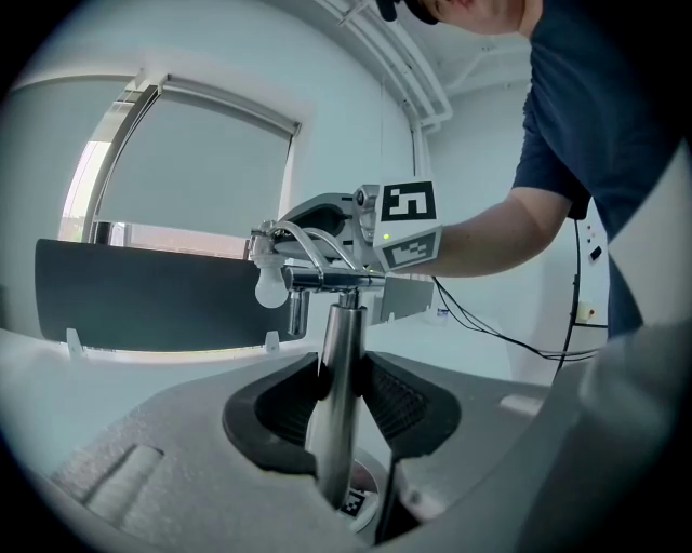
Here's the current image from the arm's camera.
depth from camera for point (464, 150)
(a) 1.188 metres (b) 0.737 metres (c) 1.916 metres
a
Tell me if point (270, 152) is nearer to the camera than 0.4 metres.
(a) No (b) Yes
a
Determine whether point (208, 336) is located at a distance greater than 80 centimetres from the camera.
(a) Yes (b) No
b
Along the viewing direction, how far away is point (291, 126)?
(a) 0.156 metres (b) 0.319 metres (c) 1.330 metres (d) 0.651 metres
d
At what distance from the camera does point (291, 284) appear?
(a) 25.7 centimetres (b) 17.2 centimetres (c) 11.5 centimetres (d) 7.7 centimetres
d
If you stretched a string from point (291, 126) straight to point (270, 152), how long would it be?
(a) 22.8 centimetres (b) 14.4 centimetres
a
